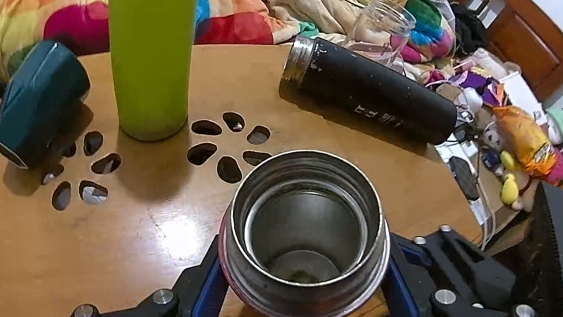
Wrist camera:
Prompt: To slide the green bottle at column 153, row 20 until it touches the black flask, which way, right or left, must the green bottle at column 153, row 20 be pushed as seen in the image?
Response: Right

Prompt: To set a block down between the green bottle at column 153, row 20 and the red cup in the image, which side of the red cup should it go on, right or left?
Response: Left

Prompt: If each half of the frame held a separate inventory, which half's inventory, left or right, would be missing the black flask?
Response: Left

Prompt: If the black flask and the red cup were lined up directly in front of the lens without changing how far each is from it, which would stay fully visible, the red cup or the black flask?
Response: The red cup

Prompt: Ranking the objects by how close they appear to the image's bottom edge, closest first, does the red cup rank above the black flask?
Response: Yes

Prompt: If a sensor reports each object's distance from the lens in meters, which reading would be lower, the red cup or the black flask?
Response: The red cup

